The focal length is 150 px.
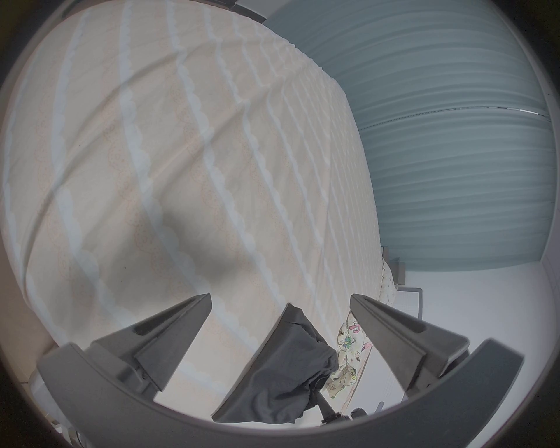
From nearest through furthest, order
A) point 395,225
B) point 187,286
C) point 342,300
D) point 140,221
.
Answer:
point 140,221 → point 187,286 → point 342,300 → point 395,225

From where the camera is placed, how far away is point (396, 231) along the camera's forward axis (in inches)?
54.98

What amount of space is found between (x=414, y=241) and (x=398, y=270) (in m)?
0.388

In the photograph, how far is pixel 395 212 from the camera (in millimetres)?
1313

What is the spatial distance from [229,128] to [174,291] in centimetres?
19.2

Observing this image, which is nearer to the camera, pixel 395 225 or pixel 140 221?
pixel 140 221

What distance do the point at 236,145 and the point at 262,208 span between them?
0.088 meters

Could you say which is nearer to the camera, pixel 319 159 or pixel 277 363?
pixel 277 363

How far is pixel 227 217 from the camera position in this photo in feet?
0.540

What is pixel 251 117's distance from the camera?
0.193 meters

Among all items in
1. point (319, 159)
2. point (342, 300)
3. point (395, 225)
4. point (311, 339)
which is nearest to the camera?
point (311, 339)

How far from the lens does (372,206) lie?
0.969m

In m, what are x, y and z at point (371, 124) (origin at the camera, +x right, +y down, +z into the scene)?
(0.809, -0.862, 1.041)

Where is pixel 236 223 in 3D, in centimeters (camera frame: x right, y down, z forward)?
(-4.9, -0.1, 17.4)

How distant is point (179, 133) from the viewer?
0.122 m

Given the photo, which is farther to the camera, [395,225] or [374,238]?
[395,225]

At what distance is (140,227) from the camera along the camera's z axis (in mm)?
99

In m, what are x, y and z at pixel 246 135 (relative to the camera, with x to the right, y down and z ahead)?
(-0.044, -0.121, 0.186)

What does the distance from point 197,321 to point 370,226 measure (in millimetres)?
971

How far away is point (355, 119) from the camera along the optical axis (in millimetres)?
1087

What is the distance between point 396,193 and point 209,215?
163.8 centimetres

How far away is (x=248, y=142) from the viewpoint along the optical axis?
190mm

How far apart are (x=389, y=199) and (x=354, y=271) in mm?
1187
